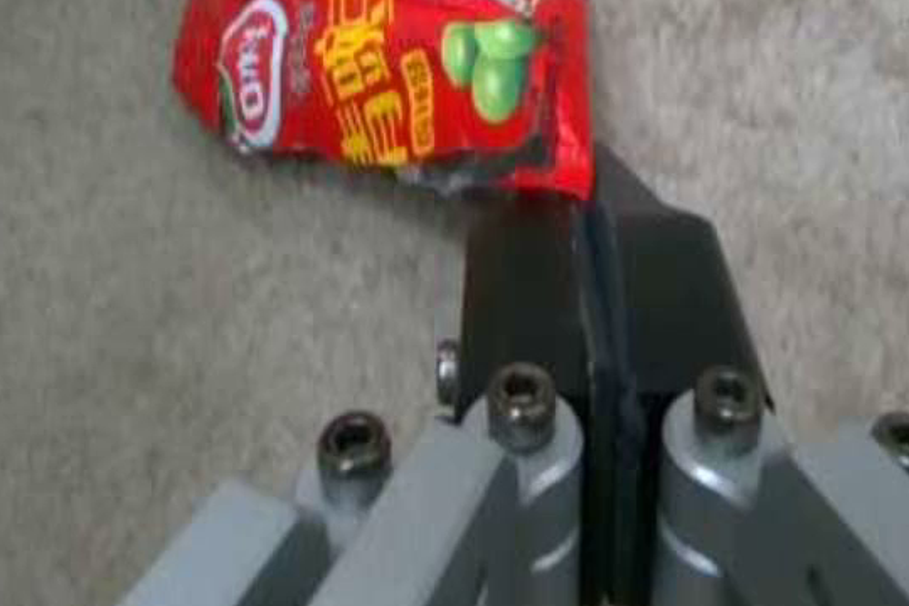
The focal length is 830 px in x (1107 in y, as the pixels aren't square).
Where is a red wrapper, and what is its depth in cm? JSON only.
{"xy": [361, 51], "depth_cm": 13.1}
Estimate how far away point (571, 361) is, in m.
0.101
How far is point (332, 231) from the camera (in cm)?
13.7
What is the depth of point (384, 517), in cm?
7.5
